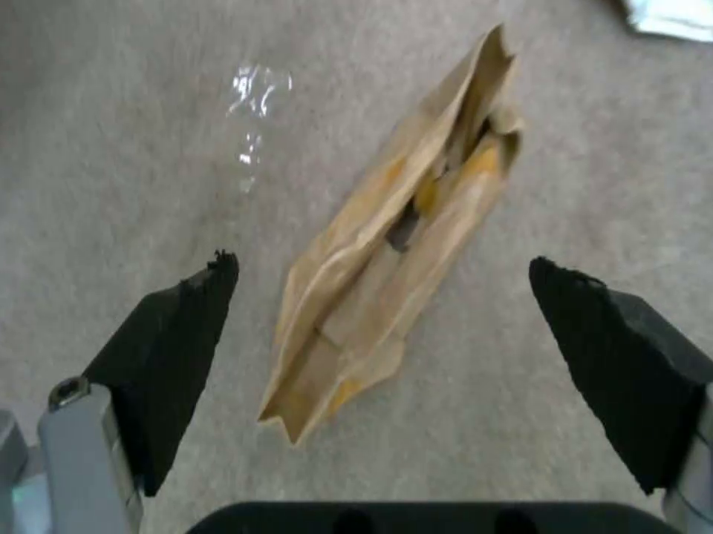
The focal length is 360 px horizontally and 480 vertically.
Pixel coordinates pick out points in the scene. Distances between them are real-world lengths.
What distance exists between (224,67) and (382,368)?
0.635ft

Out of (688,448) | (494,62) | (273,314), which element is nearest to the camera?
(688,448)

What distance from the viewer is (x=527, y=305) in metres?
0.227

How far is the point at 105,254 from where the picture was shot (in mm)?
234

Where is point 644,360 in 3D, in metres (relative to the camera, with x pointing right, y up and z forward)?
(0.062, -0.015, 0.078)

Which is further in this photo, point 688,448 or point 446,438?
point 446,438

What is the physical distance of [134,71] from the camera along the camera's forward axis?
0.257 meters

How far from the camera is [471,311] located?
22.6cm

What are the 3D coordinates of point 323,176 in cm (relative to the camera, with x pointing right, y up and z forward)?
(-2.3, 4.6, 24.2)

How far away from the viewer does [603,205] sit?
23.8 cm

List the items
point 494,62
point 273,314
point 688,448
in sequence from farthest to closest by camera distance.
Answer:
point 273,314 → point 494,62 → point 688,448

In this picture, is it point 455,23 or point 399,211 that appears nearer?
point 399,211

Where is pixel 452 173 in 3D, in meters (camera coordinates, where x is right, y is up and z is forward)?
(0.052, 0.038, 0.197)

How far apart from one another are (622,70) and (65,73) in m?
0.398

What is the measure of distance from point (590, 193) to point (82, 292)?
336 mm

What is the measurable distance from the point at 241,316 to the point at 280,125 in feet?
0.331

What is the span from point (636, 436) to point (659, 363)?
1.5 cm

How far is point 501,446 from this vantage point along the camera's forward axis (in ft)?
0.697

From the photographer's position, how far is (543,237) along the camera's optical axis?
0.234 metres

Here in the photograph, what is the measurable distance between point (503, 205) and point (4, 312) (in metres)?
0.326

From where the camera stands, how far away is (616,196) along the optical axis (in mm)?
239

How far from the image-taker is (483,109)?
185 mm
